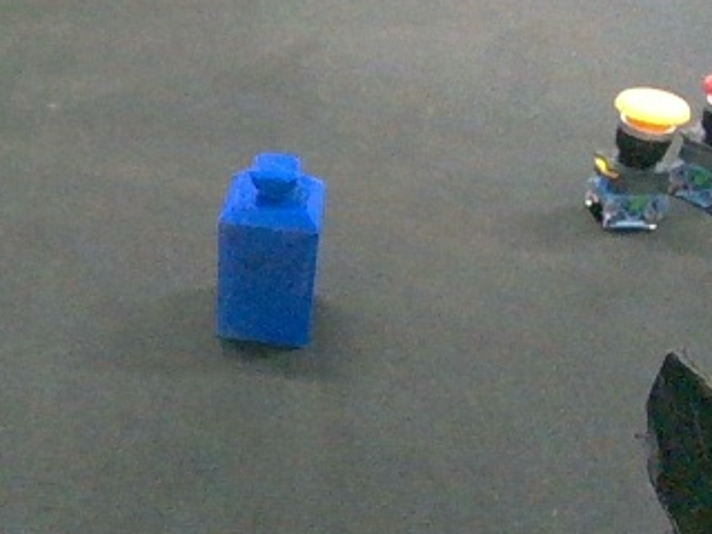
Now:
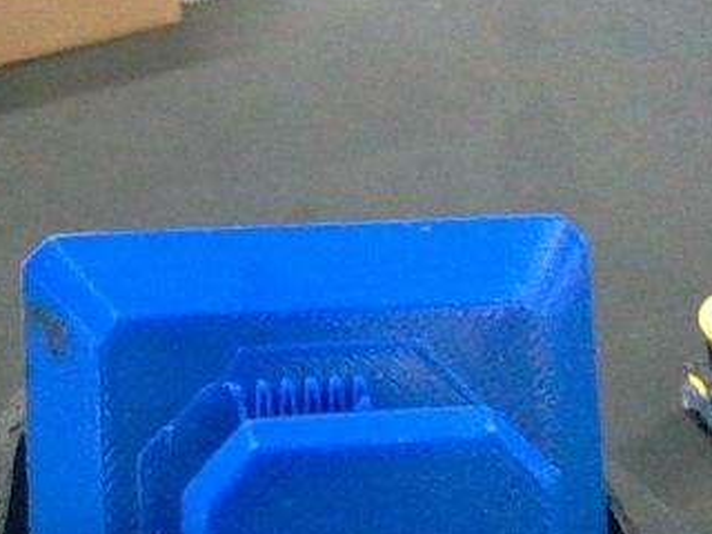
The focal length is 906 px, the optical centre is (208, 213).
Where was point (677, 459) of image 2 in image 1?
[569, 230]
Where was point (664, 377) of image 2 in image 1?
[576, 188]
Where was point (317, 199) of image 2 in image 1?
[319, 42]
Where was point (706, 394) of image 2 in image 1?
[605, 173]
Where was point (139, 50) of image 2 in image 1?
out of view
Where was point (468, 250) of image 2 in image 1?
moved
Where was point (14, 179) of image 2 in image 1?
out of view
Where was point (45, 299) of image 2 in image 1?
moved
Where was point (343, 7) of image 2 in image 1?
out of view
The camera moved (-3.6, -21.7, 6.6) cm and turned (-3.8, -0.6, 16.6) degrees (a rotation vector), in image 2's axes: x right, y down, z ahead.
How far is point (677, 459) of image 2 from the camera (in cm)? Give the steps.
In image 1: (569, 230)
Lens distortion: small
With the camera's turn undone = (569, 230) rotated by (3.8, 0.6, -16.6) degrees = (563, 64)
Disparity in y = 64 - 459 = -395 px
Pixels from centre = 64 - 213 = -149 px
Depth = (focal length * move down - pixels from centre * move ahead) / disparity = (906 * (-21.7) - (-149) * 6.6) / (-395) = (-19660.2 - (-983.4)) / (-395) = -18676.8 / (-395) = 47.3 cm
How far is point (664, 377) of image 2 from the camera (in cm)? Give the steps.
In image 1: (576, 188)
Lens distortion: small
With the camera's turn undone = (576, 188) rotated by (3.8, 0.6, -16.6) degrees = (558, 21)
Disparity in y = 21 - 377 = -356 px
Pixels from centre = 21 - 213 = -192 px
Depth = (focal length * move down - pixels from centre * move ahead) / disparity = (906 * (-21.7) - (-192) * 6.6) / (-356) = (-19660.2 - (-1267.2)) / (-356) = -18393 / (-356) = 51.7 cm
